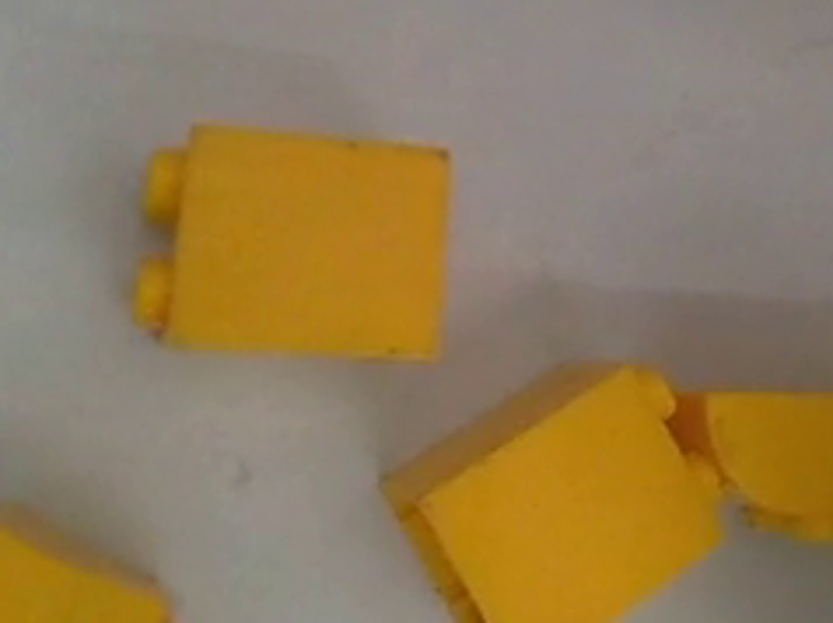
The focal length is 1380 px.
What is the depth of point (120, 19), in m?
0.223
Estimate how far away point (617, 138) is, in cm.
25.0
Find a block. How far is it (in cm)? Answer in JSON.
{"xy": [820, 463], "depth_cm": 21.9}
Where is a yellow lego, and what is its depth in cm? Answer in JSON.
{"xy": [309, 236], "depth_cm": 19.7}
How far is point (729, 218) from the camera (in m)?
0.255
